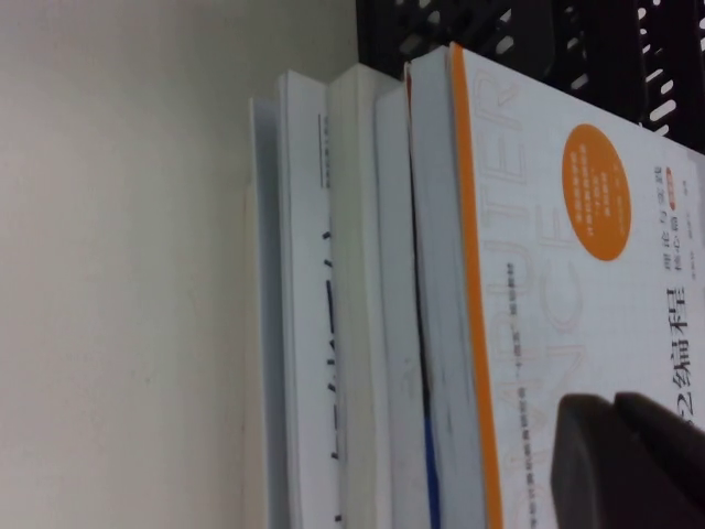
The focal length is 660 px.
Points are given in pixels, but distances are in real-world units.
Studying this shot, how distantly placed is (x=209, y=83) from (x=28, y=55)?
0.248 feet

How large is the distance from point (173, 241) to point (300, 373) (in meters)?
0.086

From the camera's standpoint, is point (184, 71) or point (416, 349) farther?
point (184, 71)

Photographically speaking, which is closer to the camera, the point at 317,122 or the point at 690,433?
the point at 690,433

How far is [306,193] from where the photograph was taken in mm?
229

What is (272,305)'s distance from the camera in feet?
0.766

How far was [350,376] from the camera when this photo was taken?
220mm

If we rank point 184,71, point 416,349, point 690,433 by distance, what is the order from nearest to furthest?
point 690,433 < point 416,349 < point 184,71

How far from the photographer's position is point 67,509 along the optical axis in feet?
0.735

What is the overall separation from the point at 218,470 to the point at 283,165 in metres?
0.123

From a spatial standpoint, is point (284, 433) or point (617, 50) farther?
point (617, 50)

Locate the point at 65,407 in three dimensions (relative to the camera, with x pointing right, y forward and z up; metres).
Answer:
(-0.097, 0.229, -0.046)

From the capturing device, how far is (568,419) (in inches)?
4.16

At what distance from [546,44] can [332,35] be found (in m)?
0.125

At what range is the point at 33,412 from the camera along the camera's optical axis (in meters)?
0.222

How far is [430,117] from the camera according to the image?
20.7cm

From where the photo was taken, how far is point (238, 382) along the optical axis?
275mm

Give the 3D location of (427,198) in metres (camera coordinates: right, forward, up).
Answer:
(0.025, 0.206, 0.023)

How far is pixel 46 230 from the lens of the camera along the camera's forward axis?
23.6 cm

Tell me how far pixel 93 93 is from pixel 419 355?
0.161m

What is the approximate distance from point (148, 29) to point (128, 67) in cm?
2.2

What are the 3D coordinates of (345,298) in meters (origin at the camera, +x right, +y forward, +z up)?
(-0.001, 0.225, -0.008)

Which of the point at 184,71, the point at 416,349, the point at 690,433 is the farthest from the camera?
the point at 184,71
